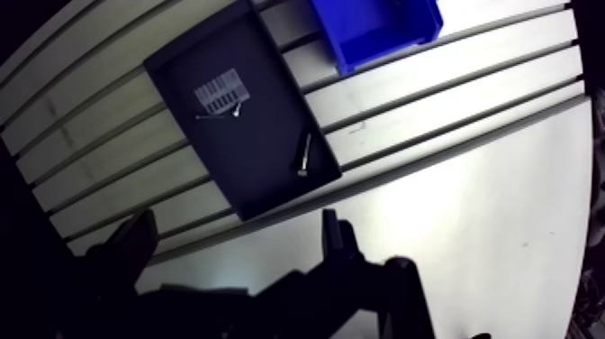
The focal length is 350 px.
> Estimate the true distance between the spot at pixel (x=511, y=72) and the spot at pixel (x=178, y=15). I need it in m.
0.387
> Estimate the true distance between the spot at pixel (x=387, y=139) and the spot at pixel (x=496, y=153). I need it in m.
0.145
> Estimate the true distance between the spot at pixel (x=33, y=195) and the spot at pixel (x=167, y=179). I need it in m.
0.246
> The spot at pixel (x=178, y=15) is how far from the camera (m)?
0.320
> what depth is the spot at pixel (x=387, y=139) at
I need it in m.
0.380
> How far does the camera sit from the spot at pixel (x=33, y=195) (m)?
0.412
